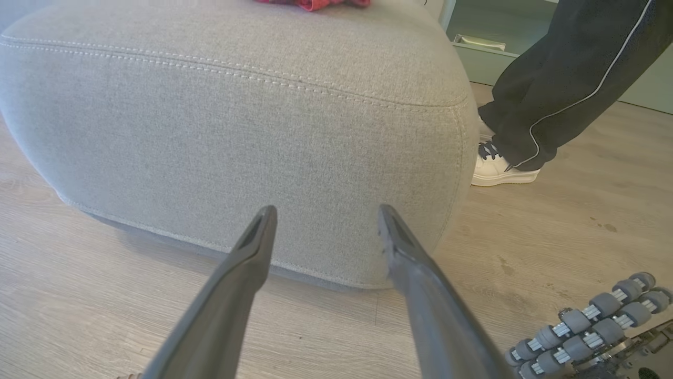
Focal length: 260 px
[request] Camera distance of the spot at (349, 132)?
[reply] Approximately 7.9 in.
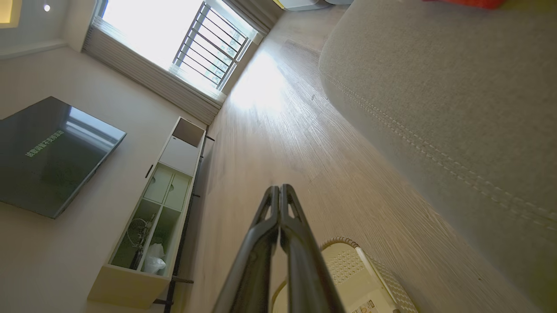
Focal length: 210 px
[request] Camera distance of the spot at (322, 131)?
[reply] Approximately 36.3 in.
